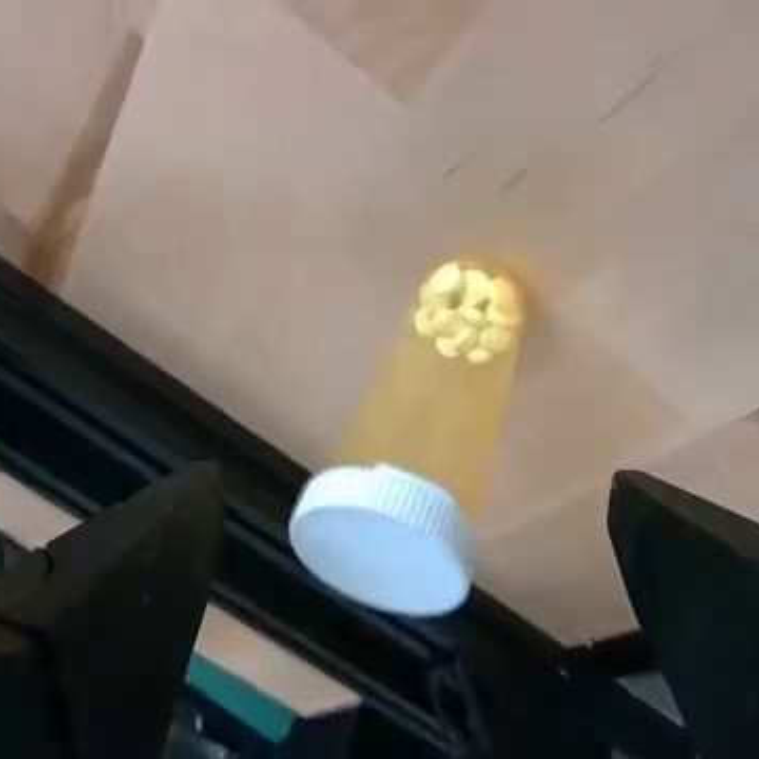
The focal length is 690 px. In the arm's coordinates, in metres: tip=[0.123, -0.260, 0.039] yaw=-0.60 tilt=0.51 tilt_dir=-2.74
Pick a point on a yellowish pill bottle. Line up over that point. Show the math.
Yellowish pill bottle: at (420, 422)
Where the gripper would land: (426, 503)
Error right in the picture ~ -0.004 m
Error up in the picture ~ 0.011 m
Picture right, in the arm's axes = (cos(yaw), sin(yaw)) = (cos(-0.60), sin(-0.60)) = (0.825, -0.565)
Picture up, in the arm's axes = (-sin(yaw), cos(yaw)) = (0.565, 0.825)
Move = error right * picture right + error up * picture up = -0.004 * (0.825, -0.565) + 0.011 * (0.565, 0.825) = (0.003, 0.011) m
New position = tip + move = (0.123, -0.260) + (0.003, 0.011) = (0.126, -0.249) m
Length of the move = sqrt(0.003**2 + 0.011**2) = 0.011 m
Lined up to begin with (within 0.02 m)? 0.011 < 0.02, so yes
